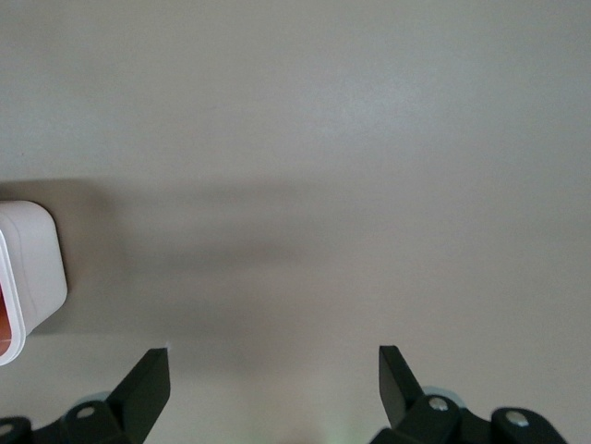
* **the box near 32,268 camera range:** 51.5 cm
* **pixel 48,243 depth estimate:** 55.7 cm
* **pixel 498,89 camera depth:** 51.5 cm
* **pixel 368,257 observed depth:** 58.1 cm
